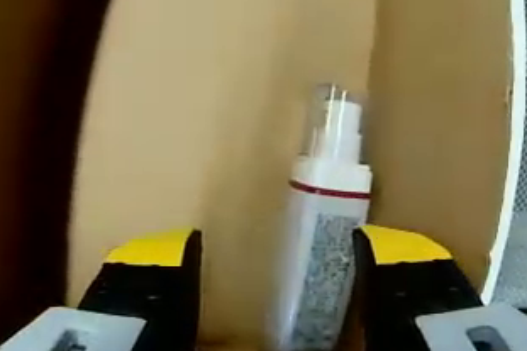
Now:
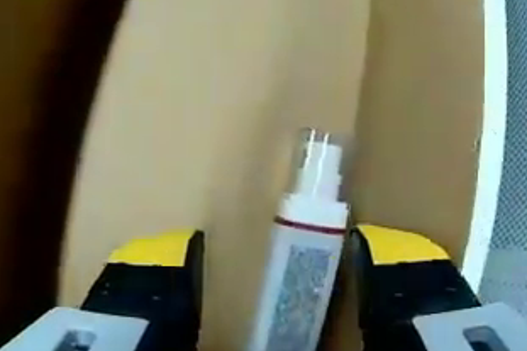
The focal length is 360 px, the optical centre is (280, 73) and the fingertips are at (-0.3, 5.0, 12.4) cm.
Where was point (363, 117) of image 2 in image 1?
[379, 73]
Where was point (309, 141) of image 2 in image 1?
[328, 100]
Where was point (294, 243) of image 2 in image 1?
[319, 211]
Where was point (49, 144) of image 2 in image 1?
[49, 123]
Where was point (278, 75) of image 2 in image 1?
[284, 33]
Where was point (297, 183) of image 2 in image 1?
[315, 146]
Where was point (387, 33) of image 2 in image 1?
out of view
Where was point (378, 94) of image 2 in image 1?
[393, 47]
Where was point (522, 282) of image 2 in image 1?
out of view
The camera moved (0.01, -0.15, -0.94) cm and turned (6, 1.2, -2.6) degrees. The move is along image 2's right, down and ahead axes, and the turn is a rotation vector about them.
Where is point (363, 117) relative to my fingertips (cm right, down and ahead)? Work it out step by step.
In image 1: (379, 73)
Lens distortion: small
With the camera's turn undone = (379, 73) rotated by (-6, -1.2, 2.6) degrees = (371, 115)
Shift in x = 371 − 363 = 8 px, too small to triangulate
Depth ≈ 17.1 cm
Right of the camera = (x − centre x) × depth / focal length = (363 − 280) × 17.1 / 360 = 3.9 cm
Down from the camera = (y − centre y) × depth / focal length = (117 − 73) × 17.1 / 360 = 2.1 cm
From the fingertips = (right, down, depth) − fingertips = (3.9, 2.1, 17.1) − (-0.3, 5.0, 12.4) = (4.2, -2.9, 4.7) cm
Between the fingers? no
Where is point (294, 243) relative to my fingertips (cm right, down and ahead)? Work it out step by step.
In image 1: (319, 211)
Lens distortion: too large to triangulate
Depth ≈ 13.0 cm
Right of the camera ≈ 0.5 cm
Down from the camera ≈ 6.6 cm
From the fingertips = (right, down, depth) − fingertips = (0.5, 6.6, 13.0) − (-0.3, 5.0, 12.4) = (0.8, 1.6, 0.6) cm
Between the fingers? maybe
